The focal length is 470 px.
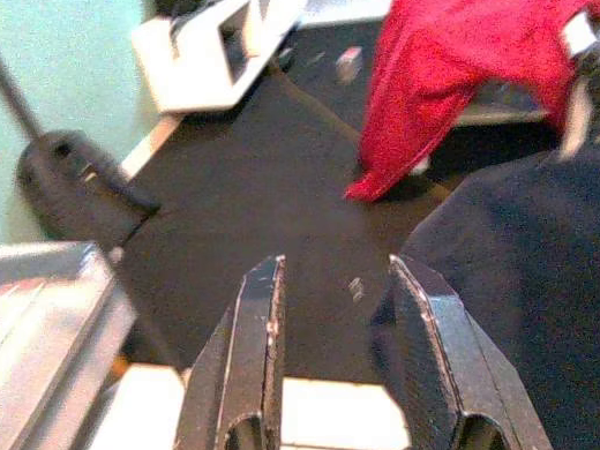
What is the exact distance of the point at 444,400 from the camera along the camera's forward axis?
0.073m

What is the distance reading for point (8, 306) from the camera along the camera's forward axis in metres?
0.854

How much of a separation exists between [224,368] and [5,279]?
0.995 m

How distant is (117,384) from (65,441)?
248 mm

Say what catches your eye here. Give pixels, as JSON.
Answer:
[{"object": "garment", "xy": [550, 284]}]

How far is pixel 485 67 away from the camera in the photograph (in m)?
1.085

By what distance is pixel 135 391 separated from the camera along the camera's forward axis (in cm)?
107.3

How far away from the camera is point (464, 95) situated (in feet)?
3.738

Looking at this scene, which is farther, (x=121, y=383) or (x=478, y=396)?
(x=121, y=383)

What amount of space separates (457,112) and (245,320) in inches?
46.87

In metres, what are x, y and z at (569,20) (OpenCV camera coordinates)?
(0.611, -0.465, 1.045)

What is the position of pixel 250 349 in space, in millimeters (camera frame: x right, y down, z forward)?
(-8, 21, 79)

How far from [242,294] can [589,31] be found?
120.6cm

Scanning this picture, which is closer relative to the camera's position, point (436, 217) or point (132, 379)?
point (436, 217)

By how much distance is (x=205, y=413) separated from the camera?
2.77 inches

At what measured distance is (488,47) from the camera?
3.620 feet

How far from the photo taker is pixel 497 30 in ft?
3.675

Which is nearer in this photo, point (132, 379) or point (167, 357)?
point (167, 357)
